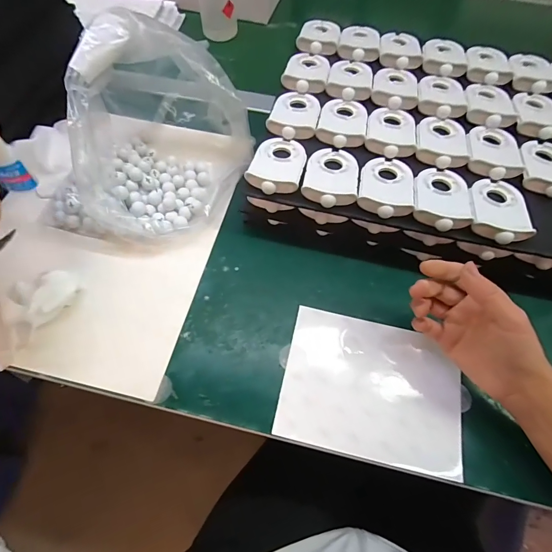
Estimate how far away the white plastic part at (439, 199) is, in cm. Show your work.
Edges: (444, 170), (443, 231)
Physical size ≈ 6.5 cm
Size in pixels = √((444 − 443)² + (231 − 170)²) = 61 px
Focal length ≈ 350 px
Distance from the camera = focal length × physical size ÷ size in pixels = 350 × 6.5 ÷ 61 = 37.3 cm
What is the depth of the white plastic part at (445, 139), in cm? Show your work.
Edges: (415, 151), (468, 151)
Physical size ≈ 6.3 cm
Size in pixels = 468 − 415 = 53 px
Distance from the camera = focal length × physical size ÷ size in pixels = 350 × 6.3 ÷ 53 = 41.6 cm
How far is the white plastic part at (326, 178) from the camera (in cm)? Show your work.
Edges: (329, 148), (329, 207)
Physical size ≈ 6.6 cm
Size in pixels = 207 − 148 = 59 px
Distance from the camera = focal length × physical size ÷ size in pixels = 350 × 6.6 ÷ 59 = 39.2 cm
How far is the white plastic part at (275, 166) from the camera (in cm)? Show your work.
Edges: (244, 173), (302, 173)
Physical size ≈ 6.6 cm
Size in pixels = 302 − 244 = 58 px
Distance from the camera = focal length × physical size ÷ size in pixels = 350 × 6.6 ÷ 58 = 39.8 cm
